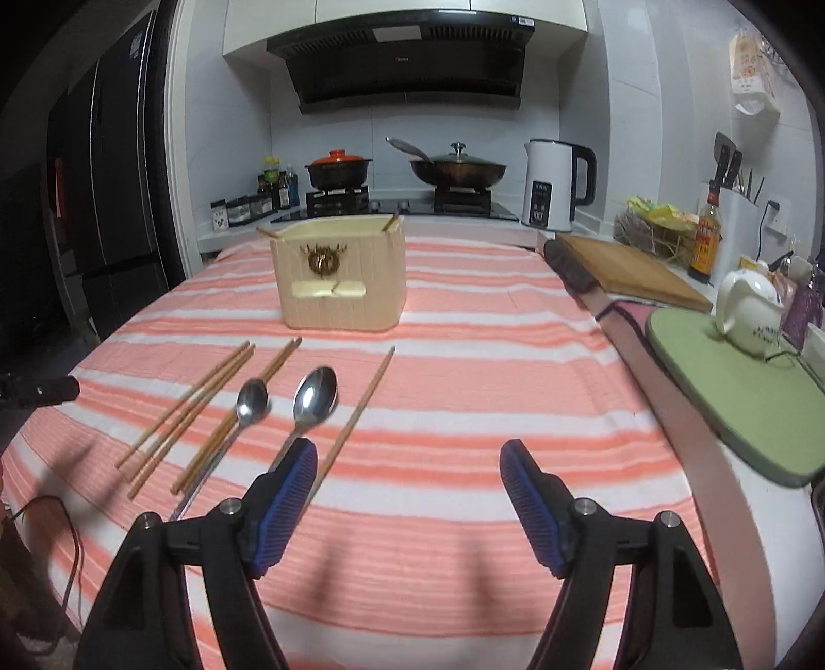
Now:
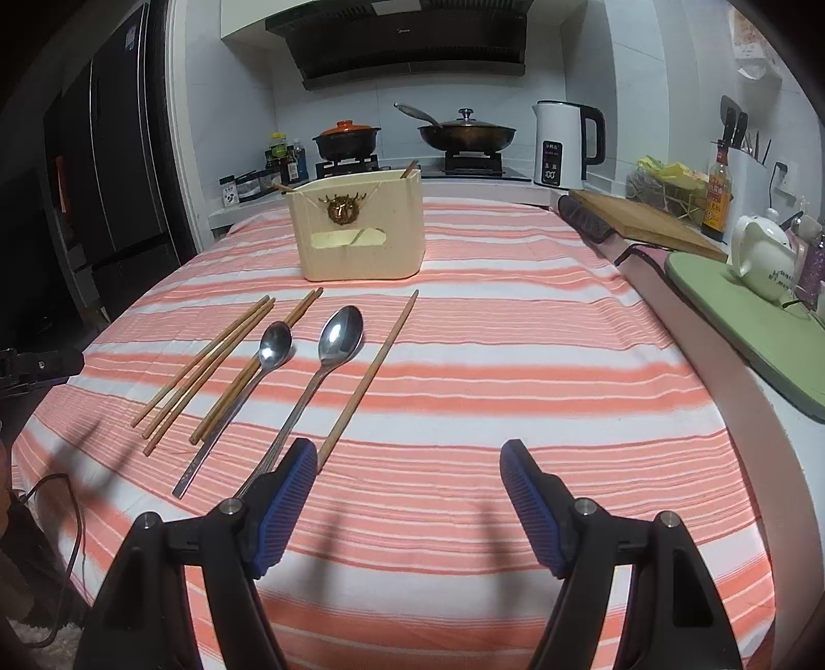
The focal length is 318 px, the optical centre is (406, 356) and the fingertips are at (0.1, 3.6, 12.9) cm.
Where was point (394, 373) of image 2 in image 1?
[364, 439]
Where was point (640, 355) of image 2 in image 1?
[611, 421]
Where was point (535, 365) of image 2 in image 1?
[504, 434]
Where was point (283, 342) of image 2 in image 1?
[259, 400]
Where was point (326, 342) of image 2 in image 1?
[300, 405]
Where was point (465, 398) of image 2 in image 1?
[431, 468]
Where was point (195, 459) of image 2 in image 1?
[176, 510]
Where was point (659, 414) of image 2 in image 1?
[625, 484]
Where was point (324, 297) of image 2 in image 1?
[302, 349]
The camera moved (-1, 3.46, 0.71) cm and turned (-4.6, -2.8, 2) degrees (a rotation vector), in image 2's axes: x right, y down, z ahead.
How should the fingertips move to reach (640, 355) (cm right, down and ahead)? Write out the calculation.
Same point in image 1: (611, 421)
Lens distortion: too large to triangulate
Depth by eye ≈ 23.1 cm
Right of the camera ≈ 21.2 cm
Down from the camera ≈ -0.1 cm
Offset = (right, down, depth) - fingertips = (21.2, -0.1, 23.1) - (0.1, 3.6, 12.9) = (21.1, -3.7, 10.2) cm
Between the fingers? no
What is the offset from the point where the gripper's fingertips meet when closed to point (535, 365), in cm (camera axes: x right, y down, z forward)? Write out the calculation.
Same point in image 1: (504, 434)
Lens distortion: too large to triangulate
Depth by eye ≈ 24.2 cm
Right of the camera ≈ 10.5 cm
Down from the camera ≈ 0.7 cm
Offset = (right, down, depth) - fingertips = (10.5, 0.7, 24.2) - (0.1, 3.6, 12.9) = (10.4, -2.9, 11.3) cm
Between the fingers? no
